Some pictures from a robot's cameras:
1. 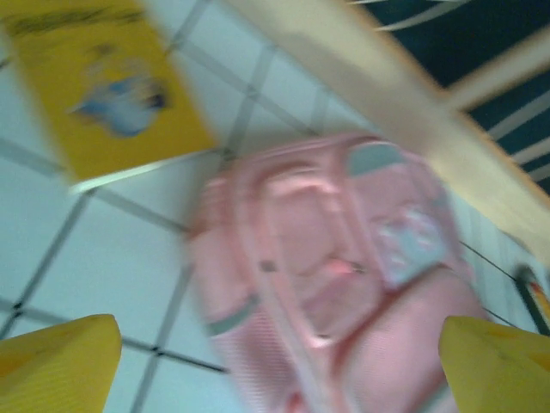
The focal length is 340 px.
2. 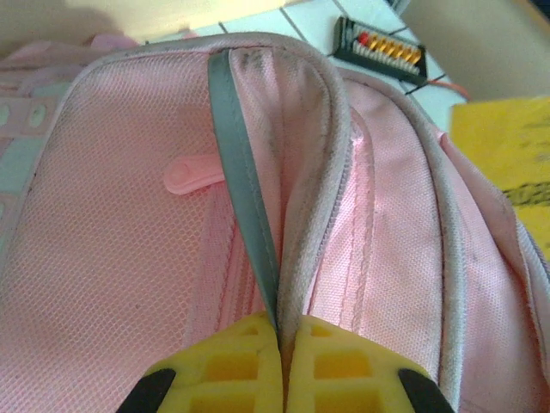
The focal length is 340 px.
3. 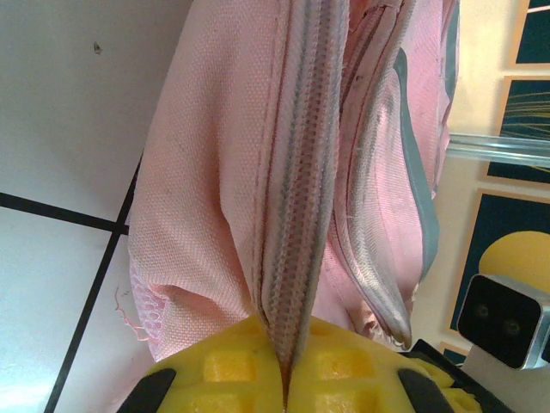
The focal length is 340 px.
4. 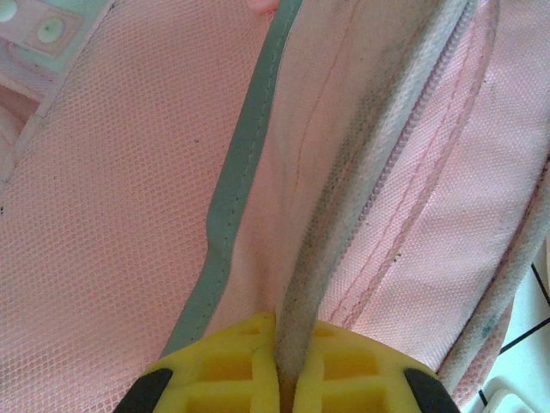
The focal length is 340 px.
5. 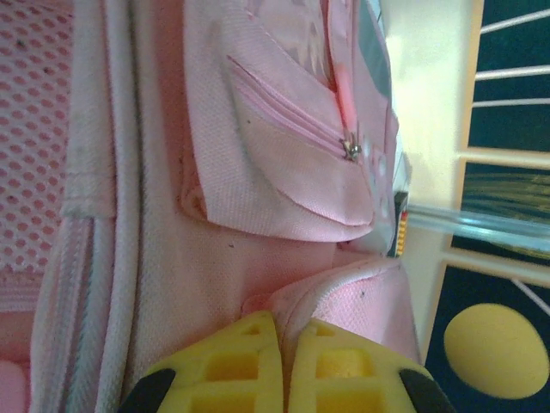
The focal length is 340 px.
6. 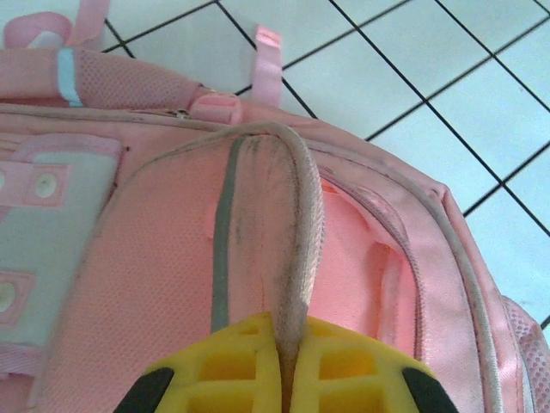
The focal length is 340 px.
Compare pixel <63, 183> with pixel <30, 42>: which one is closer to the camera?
Pixel <63, 183>.
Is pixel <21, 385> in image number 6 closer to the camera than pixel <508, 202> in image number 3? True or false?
True.
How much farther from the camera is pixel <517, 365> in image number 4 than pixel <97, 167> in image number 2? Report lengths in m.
0.147 meters.
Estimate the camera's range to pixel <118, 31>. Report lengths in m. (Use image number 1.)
0.321 meters.
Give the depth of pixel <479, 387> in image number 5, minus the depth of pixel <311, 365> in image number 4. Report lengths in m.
0.602 meters.
